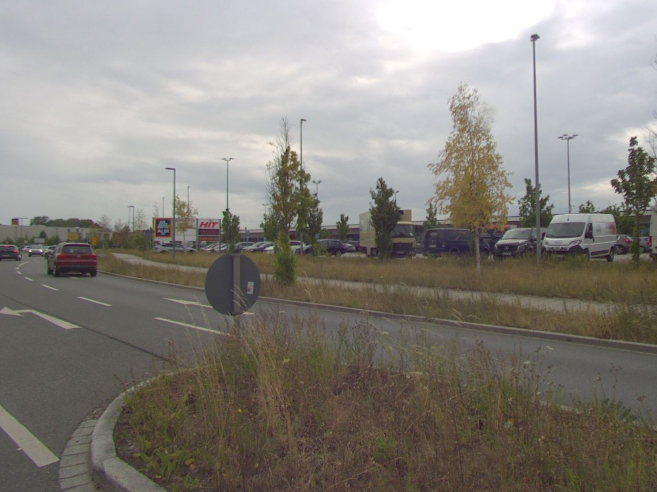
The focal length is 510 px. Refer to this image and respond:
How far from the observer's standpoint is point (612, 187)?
61.7ft

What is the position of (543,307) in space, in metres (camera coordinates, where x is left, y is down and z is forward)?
(-5.40, 1.50, 12.51)

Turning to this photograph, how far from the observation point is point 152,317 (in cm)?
1087

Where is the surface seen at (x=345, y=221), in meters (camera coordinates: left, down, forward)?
(-2.78, -3.77, 78.27)

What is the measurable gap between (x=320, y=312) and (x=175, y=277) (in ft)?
41.8

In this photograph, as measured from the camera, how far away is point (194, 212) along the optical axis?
4551 centimetres

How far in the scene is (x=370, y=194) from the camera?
30.6 meters

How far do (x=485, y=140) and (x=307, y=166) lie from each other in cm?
704

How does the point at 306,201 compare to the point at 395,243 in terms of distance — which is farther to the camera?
the point at 395,243

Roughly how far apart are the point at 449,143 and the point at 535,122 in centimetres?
691

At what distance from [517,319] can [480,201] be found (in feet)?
24.6

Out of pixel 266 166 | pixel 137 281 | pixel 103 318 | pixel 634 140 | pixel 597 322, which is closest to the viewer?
pixel 597 322

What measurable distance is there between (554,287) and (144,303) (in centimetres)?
1158

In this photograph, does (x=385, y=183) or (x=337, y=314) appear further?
(x=385, y=183)

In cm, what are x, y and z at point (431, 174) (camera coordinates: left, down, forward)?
(-403, -271, 1952)

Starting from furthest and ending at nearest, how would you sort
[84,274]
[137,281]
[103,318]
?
[84,274]
[137,281]
[103,318]

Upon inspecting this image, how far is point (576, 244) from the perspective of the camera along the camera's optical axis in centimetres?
2275

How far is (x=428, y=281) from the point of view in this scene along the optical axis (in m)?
17.3

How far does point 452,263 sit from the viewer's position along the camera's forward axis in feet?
86.1

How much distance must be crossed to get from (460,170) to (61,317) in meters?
13.9

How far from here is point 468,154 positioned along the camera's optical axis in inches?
741

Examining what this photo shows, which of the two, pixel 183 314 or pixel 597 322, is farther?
pixel 183 314

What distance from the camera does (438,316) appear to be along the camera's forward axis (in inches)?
426
